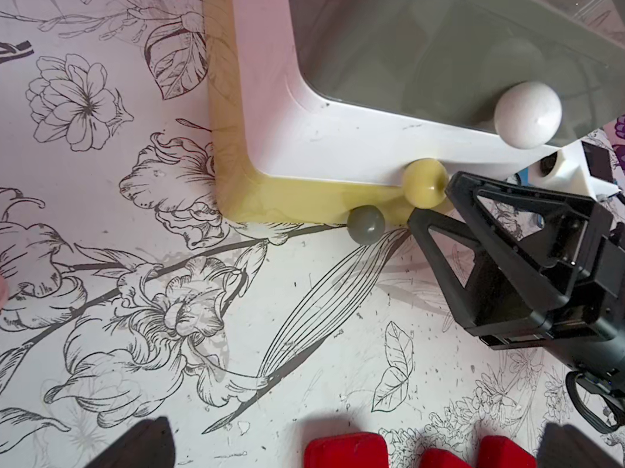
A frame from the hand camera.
To have my jaws aim straight at the white knob, which way in my camera view: up or down? up
What's the horizontal offset of the white knob from the tool tip in this view, in millimetres? 77 millimetres right
how far is the white knob in front of gripper along the direction its pointing
(in millimetres) 121 millimetres
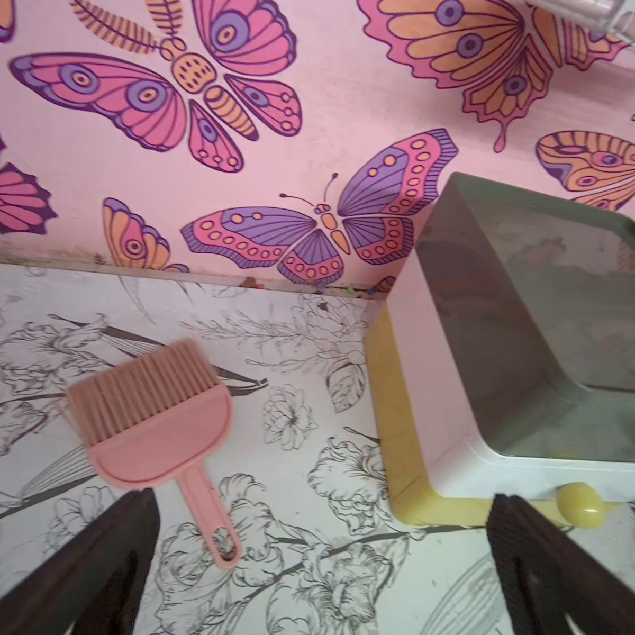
What's the horizontal offset of the pink hand brush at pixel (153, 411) from the tool tip in this view, in millimetres? 154 millimetres left
how far is the pink hand brush in front of gripper along the direction its pointing
(in millimetres) 184 millimetres
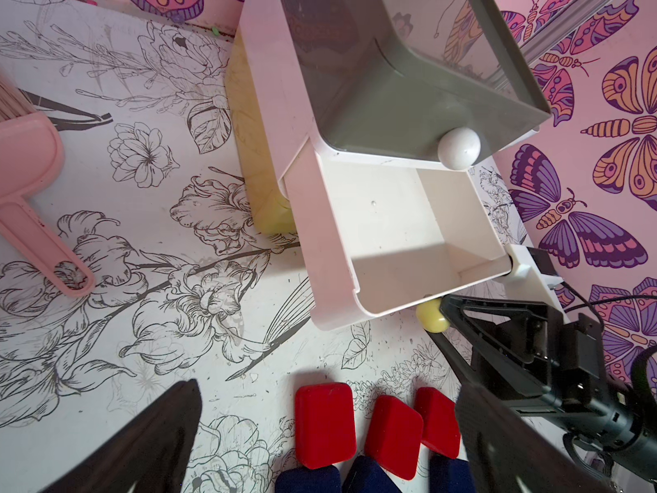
What's the horizontal offset of the white knob from the tool tip in this view, in millimetres? 92 millimetres right
how far is the pink brush in front of gripper along the direction its pointing
(in millimetres) 153 millimetres
